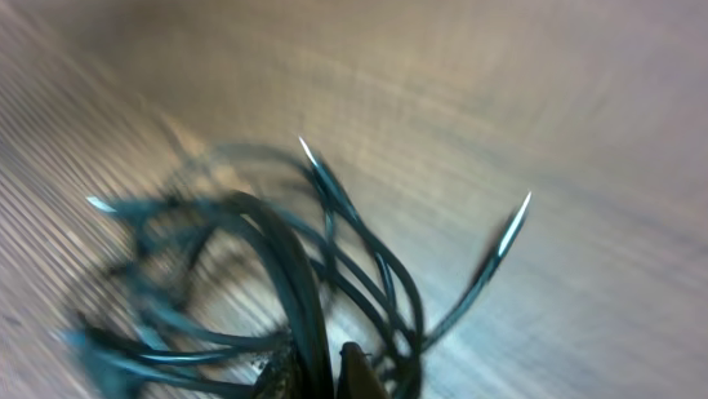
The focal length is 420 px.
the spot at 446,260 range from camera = 20.9 centimetres.
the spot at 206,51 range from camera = 26.5 centimetres.
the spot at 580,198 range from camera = 22.5 centimetres.
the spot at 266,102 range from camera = 24.8 centimetres.
